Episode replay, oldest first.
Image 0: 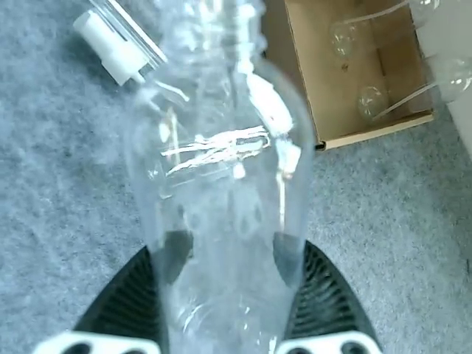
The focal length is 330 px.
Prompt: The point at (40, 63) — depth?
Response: roughly 0.194 m

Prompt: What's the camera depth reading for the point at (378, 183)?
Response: roughly 0.336 m

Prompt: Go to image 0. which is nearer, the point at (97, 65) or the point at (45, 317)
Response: the point at (45, 317)

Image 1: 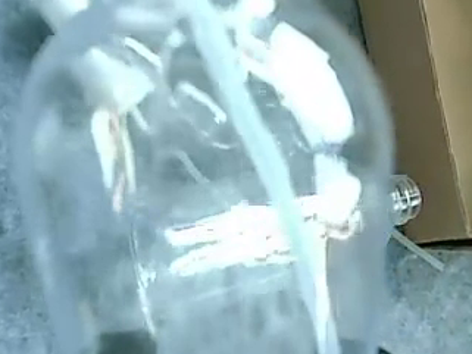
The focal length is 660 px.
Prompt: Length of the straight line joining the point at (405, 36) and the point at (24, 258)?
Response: roughly 0.169 m

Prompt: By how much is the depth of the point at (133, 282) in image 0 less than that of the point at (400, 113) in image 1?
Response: 0.175 m

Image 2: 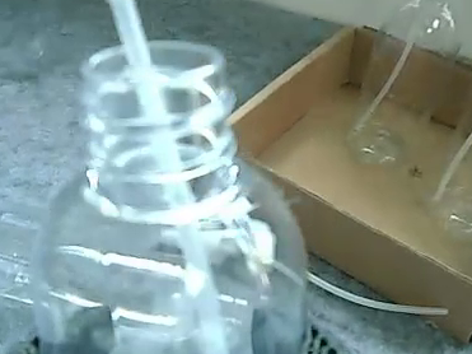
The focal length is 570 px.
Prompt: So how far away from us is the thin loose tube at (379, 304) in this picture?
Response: roughly 0.266 m

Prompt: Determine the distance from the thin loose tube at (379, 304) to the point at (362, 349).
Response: roughly 0.024 m

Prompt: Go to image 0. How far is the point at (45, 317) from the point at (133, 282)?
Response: roughly 0.127 m

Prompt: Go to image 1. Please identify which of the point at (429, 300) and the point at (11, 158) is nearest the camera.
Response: the point at (11, 158)

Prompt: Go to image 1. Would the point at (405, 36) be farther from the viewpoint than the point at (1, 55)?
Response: yes

